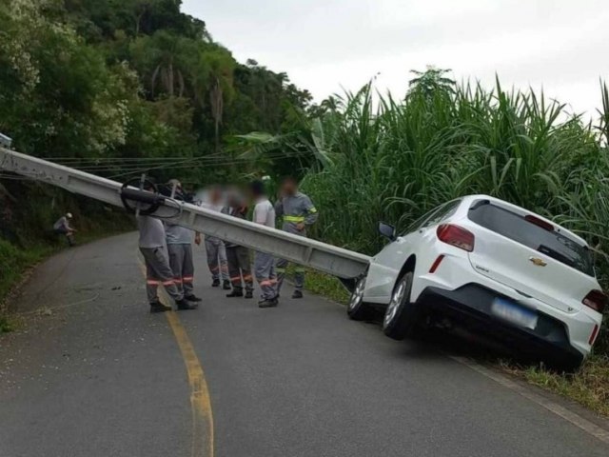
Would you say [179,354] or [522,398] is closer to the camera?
[522,398]

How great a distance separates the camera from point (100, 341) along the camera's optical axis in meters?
8.16

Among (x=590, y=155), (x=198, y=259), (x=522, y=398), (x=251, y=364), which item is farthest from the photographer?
(x=198, y=259)

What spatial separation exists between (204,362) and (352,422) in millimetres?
2312

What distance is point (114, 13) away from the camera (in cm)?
6500

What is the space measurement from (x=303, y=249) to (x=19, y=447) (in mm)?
6105

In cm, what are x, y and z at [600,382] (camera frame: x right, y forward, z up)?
(264, 638, -137)

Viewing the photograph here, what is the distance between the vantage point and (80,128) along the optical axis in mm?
23219

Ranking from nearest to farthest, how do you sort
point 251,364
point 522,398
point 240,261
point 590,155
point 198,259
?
1. point 522,398
2. point 251,364
3. point 590,155
4. point 240,261
5. point 198,259

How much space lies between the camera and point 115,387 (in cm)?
609

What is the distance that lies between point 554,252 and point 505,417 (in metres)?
1.96

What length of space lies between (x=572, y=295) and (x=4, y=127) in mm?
13355

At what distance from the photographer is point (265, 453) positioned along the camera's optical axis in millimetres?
4496

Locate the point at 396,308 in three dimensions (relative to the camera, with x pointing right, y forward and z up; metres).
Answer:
(0.91, 7.06, -0.79)

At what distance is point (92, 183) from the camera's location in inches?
394

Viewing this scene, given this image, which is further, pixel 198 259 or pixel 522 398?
pixel 198 259

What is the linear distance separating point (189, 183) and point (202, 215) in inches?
126

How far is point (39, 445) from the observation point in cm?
475

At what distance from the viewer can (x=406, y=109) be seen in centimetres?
1163

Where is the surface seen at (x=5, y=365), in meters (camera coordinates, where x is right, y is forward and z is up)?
(-2.95, 7.07, -1.35)

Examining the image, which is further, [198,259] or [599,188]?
[198,259]

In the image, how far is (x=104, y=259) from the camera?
20.5 meters

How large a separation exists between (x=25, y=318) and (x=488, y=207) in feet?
22.1
